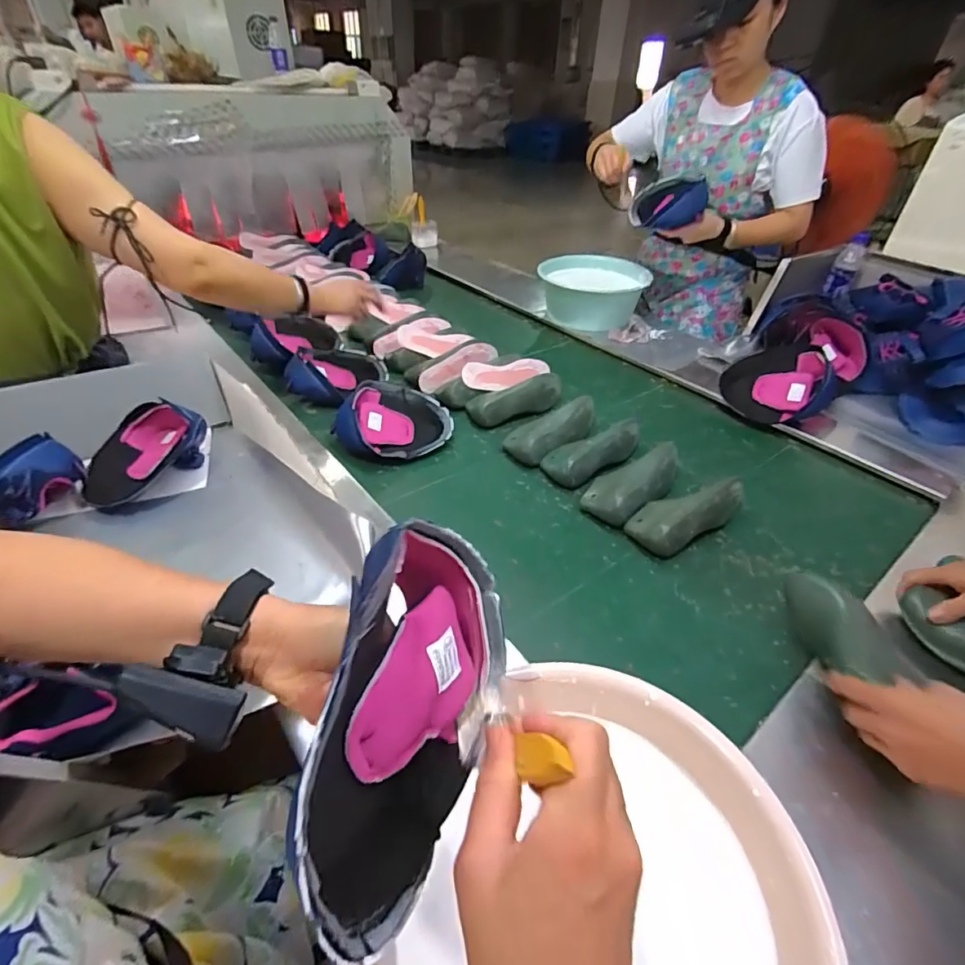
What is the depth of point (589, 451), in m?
0.91
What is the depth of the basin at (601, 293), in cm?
148.1
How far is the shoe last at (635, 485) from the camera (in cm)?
86.9
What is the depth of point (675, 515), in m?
0.77
